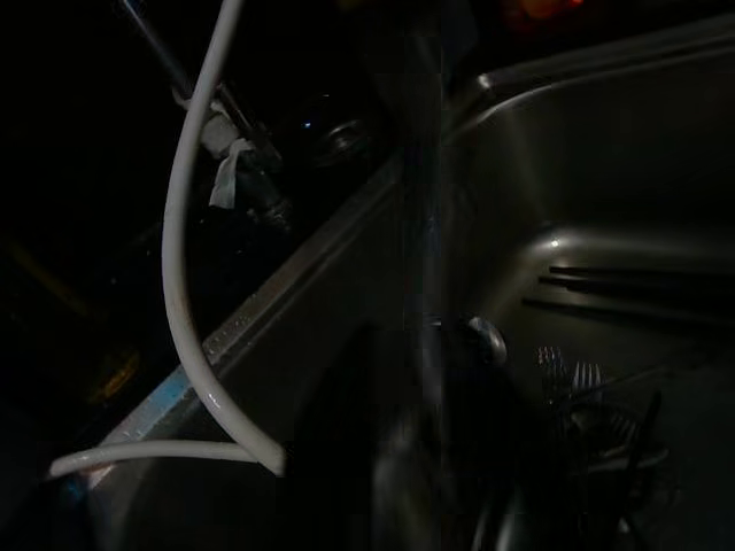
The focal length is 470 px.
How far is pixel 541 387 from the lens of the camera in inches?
16.62

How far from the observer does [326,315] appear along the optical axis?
383 mm

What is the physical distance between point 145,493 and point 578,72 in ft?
1.550

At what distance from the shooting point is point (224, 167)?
0.362 m

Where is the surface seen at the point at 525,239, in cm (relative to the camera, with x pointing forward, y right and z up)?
(51.6, 17.0, 3.6)

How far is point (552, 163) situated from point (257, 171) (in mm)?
291

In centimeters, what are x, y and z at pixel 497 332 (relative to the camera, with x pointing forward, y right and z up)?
(47.7, 12.9, -6.2)

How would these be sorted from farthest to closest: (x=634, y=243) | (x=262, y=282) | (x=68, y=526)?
(x=634, y=243) → (x=262, y=282) → (x=68, y=526)

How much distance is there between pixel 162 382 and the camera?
32.8cm

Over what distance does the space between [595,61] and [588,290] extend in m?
0.215

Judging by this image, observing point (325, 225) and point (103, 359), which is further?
point (325, 225)

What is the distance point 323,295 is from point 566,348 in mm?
238

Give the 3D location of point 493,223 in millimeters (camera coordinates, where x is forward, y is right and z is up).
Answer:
(493, 128, 52)

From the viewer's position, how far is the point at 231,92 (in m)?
0.332

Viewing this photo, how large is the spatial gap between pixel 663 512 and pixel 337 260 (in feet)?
0.975

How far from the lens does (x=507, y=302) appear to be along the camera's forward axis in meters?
0.504

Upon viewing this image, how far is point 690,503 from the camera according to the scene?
31.5 centimetres

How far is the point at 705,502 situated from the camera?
1.026 ft

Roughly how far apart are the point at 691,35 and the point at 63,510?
0.550 metres

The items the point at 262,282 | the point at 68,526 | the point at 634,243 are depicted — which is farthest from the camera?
the point at 634,243

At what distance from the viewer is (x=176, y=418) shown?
316 mm

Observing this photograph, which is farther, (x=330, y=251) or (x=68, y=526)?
(x=330, y=251)

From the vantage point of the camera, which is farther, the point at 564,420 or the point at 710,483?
the point at 564,420
